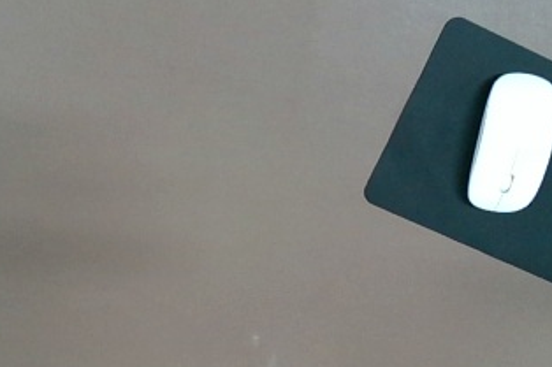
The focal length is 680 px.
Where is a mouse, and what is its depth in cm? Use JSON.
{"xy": [514, 146], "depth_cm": 53.8}
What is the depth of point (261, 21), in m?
0.529
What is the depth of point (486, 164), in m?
0.543
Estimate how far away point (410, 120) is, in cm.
55.0
